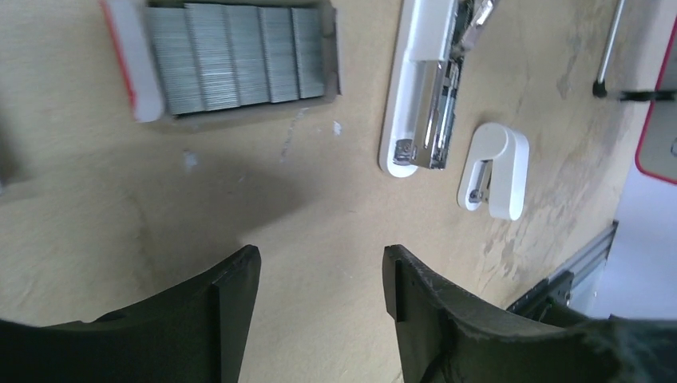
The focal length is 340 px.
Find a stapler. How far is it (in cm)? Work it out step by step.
Pixel: (496, 163)
Edges: (488, 208), (508, 128)
Size in pixels = √((508 − 488)² + (208 − 128)²) = 82 px
Physical size ≈ 5.7 cm
Depth = focal length × physical size / size in pixels = 340 × 5.7 / 82 = 23.6 cm
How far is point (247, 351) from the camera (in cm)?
17.5
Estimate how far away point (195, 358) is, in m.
0.080
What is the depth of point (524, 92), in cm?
28.0
